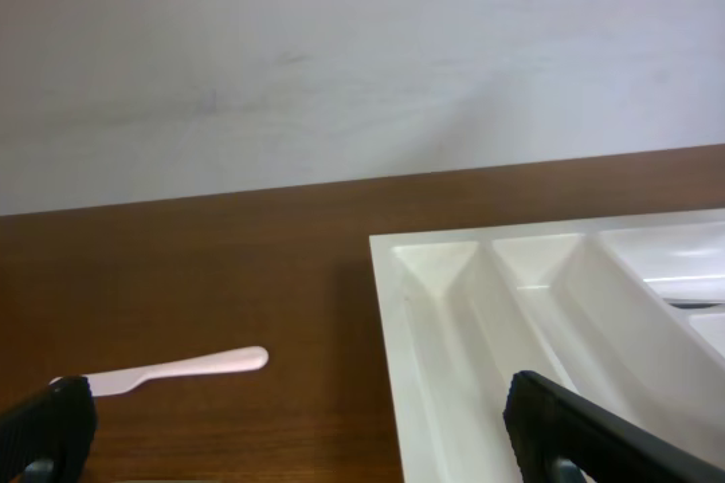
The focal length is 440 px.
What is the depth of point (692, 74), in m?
0.53
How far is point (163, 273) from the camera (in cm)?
45.5
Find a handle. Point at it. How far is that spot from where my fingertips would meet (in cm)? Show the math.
Where the fingertips would meet: at (299, 396), depth ≈ 9.5 cm
Handle: at (243, 360), depth ≈ 33.1 cm
Forward = object depth − fingertip depth = 33.1 − 9.5 = 23.6 cm
Right of the fingertips ≈ -4.5 cm
Down from the fingertips ≈ 5.6 cm
Distance = √(forward² + right² + down²) = √(23.6² + (-4.5)² + 5.6²) = 24.7 cm
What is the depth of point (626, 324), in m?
0.29
